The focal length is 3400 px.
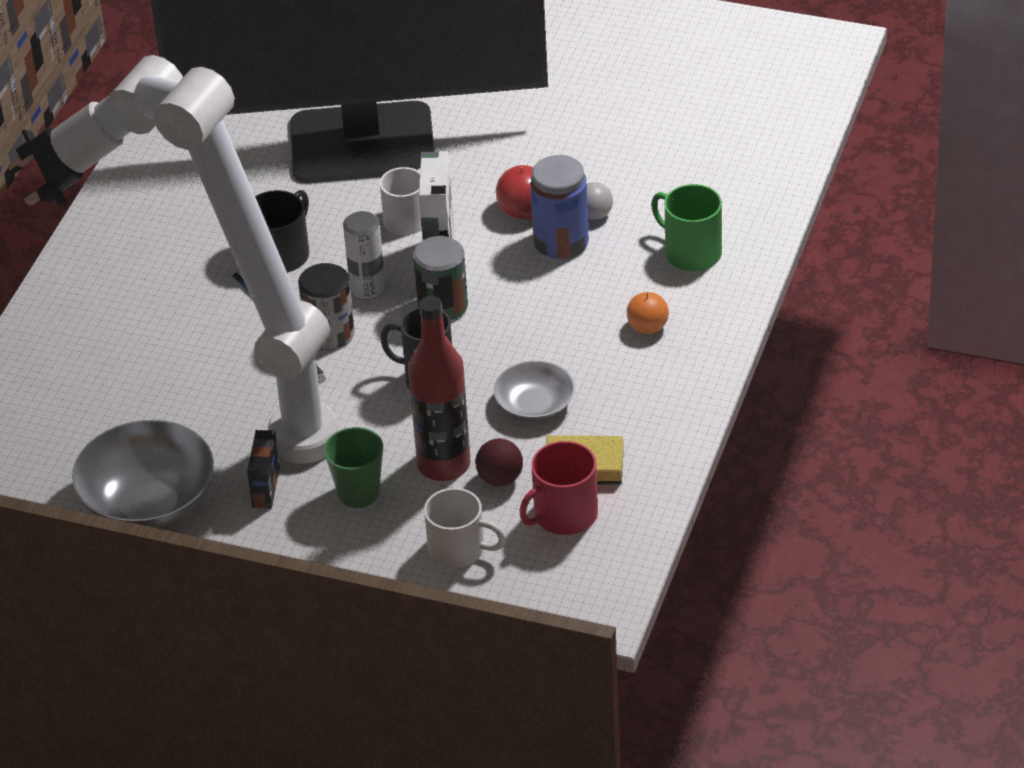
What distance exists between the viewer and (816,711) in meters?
5.273

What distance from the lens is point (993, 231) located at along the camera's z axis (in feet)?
18.449

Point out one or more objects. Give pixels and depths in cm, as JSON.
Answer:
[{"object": "can", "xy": [330, 300], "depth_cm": 486.6}]

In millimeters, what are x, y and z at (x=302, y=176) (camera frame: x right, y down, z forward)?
(-321, -318, 5204)

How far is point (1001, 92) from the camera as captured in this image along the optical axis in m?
5.420

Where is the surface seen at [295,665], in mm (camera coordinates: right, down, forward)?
(-288, 375, 4523)

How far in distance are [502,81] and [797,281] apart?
3.219ft

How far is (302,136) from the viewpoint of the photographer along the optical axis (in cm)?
527.3

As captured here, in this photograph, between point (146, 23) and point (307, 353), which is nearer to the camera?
point (307, 353)

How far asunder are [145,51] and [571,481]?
7.050 ft

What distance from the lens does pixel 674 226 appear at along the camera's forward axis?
497.7 cm

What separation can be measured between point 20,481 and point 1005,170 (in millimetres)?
1741

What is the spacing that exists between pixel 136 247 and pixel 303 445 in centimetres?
54.5

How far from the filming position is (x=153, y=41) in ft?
21.526

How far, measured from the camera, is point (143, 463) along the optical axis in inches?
187.61

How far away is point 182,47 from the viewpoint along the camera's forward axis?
510.7cm

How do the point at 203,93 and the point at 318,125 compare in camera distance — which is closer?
the point at 203,93

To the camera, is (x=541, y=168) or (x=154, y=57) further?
(x=541, y=168)
